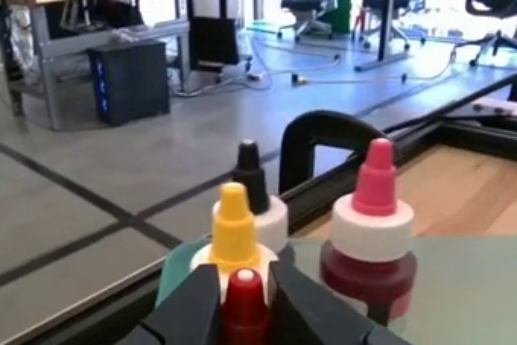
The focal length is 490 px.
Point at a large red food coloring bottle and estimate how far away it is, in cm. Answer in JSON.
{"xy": [367, 251], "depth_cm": 16.7}
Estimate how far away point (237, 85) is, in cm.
388.0
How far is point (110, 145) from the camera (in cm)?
288.9
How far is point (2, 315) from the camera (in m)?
1.546
